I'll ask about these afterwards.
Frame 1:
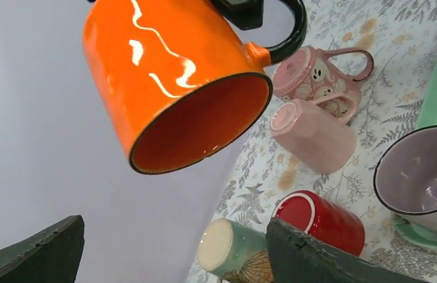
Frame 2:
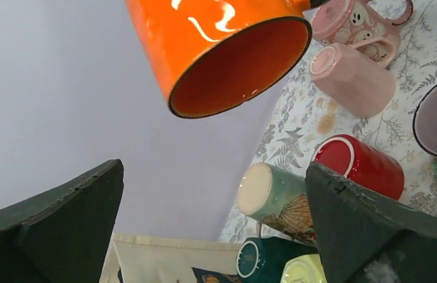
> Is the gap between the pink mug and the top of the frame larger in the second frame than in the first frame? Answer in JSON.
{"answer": "no"}
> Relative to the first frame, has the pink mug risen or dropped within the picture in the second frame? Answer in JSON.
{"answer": "risen"}
